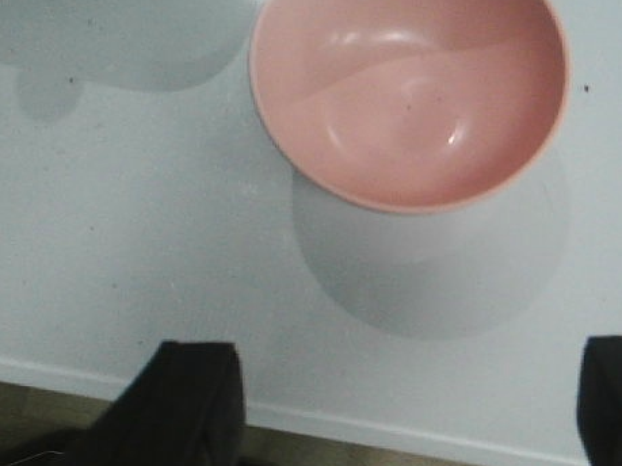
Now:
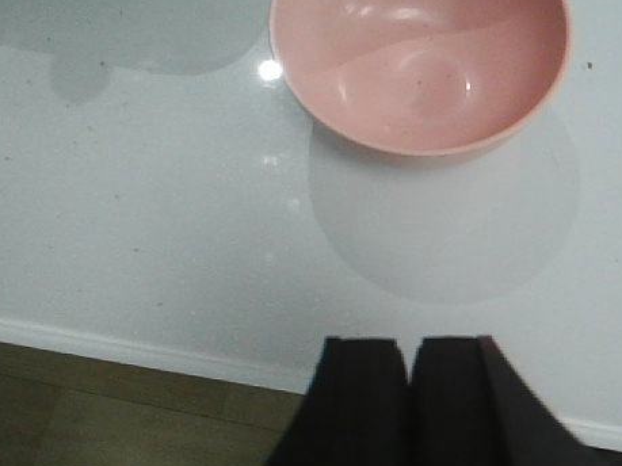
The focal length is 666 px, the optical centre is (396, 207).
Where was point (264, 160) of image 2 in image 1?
[245, 189]
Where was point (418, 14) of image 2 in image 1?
[407, 34]
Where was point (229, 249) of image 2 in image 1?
[209, 286]
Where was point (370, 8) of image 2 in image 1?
[356, 33]
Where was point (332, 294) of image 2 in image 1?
[314, 334]
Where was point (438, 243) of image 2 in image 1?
[422, 280]
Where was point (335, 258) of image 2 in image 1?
[317, 295]
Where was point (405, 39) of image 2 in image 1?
[393, 61]
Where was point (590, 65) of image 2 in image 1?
[586, 88]
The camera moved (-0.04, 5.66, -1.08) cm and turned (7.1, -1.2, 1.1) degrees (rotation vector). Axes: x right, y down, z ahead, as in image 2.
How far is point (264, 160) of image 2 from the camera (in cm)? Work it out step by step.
In image 1: (245, 189)
Lens distortion: small
Without the rotation = (245, 189) rotated by (-7.1, 1.2, -1.1) degrees = (259, 274)
Disparity in y = 274 - 160 = 114 px
Pixels from centre = 274 - 207 = 67 px
Depth = (focal length * move down - pixels from centre * move ahead) / disparity = (666 * 5.66 - 67 * (-1.08)) / 114 = (3769.56 - (-72.36)) / 114 = 3841.92 / 114 = 33.7 cm
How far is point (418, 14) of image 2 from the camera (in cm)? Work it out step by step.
In image 1: (407, 34)
Lens distortion: small
Without the rotation = (407, 34) rotated by (-7.1, 1.2, -1.1) degrees = (418, 119)
Disparity in y = 119 - 14 = 105 px
Pixels from centre = 119 - 207 = -88 px
Depth = (focal length * move down - pixels from centre * move ahead) / disparity = (666 * 5.66 - (-88) * (-1.08)) / 105 = (3769.56 - 95.04) / 105 = 3674.52 / 105 = 35.0 cm
